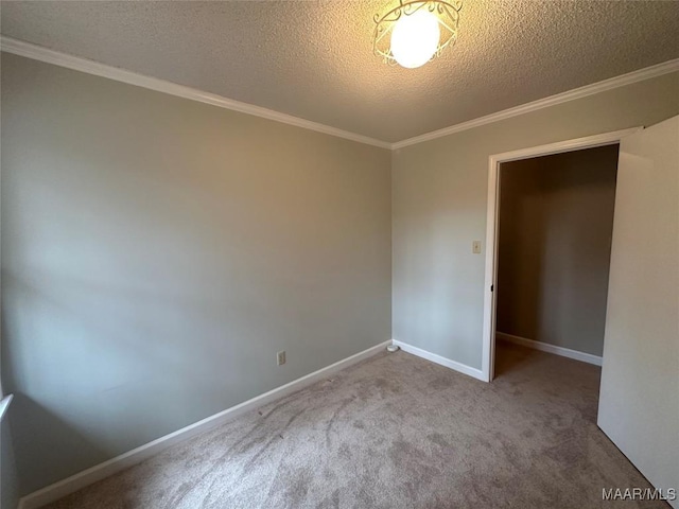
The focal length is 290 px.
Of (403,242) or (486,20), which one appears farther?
(403,242)

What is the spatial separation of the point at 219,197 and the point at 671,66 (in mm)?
2943

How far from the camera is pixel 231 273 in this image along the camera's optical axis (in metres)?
2.18

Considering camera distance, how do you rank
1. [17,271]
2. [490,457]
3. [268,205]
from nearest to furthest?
1. [17,271]
2. [490,457]
3. [268,205]

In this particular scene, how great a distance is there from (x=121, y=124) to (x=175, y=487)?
213 centimetres

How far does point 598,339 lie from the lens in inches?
118

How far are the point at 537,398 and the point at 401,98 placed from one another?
2.67 metres

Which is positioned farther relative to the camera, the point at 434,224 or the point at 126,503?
the point at 434,224

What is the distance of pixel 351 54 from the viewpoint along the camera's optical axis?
156cm

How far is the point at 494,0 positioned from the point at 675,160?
4.10 feet

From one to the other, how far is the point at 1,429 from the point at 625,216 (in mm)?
3540

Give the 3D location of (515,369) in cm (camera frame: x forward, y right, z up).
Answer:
(293, 179, -117)

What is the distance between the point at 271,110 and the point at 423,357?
289cm

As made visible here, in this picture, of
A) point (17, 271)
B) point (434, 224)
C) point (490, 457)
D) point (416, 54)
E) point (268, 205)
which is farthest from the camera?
point (434, 224)

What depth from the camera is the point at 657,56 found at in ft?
5.35

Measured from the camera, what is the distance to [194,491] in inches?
63.8

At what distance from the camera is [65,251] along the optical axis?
5.15 feet

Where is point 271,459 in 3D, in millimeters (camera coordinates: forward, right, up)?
(1830, -436, -1308)

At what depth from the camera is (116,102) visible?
5.49 feet

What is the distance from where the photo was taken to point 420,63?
121 centimetres

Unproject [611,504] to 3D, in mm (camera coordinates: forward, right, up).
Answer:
(1496, 1417, -1301)

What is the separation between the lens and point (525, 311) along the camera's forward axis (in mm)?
3545
